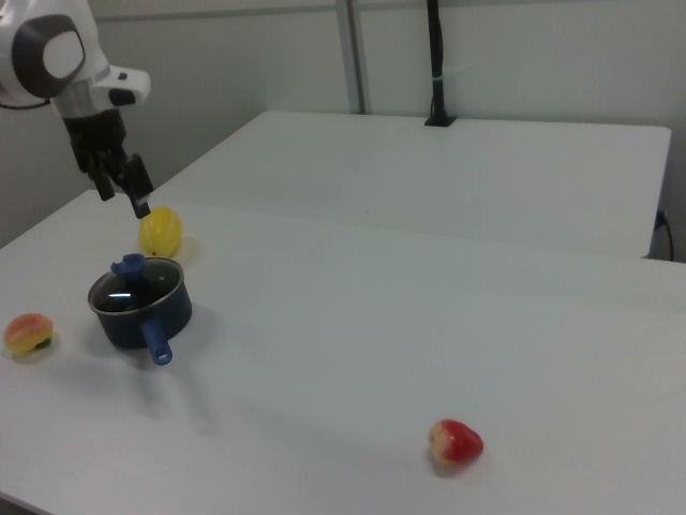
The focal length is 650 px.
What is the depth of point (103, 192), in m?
1.015
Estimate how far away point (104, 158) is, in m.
0.932
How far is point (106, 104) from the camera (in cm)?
86.6
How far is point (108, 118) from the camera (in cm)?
89.0
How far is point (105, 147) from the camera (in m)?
0.904
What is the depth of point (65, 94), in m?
0.845
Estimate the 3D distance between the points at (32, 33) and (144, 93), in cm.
16.7
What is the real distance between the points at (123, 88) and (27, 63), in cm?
14.5
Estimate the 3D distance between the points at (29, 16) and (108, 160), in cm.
23.1
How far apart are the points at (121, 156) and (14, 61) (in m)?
0.219
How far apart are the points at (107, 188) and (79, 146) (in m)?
0.124
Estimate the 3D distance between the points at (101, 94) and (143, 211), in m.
0.182
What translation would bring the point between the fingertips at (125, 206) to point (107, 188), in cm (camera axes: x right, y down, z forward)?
-3.3, -3.0, 1.5
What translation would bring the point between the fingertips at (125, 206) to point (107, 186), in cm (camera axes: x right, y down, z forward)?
-3.3, -3.3, 1.4
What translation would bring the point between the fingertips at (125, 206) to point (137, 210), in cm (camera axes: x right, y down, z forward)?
3.1, 1.0, -4.1
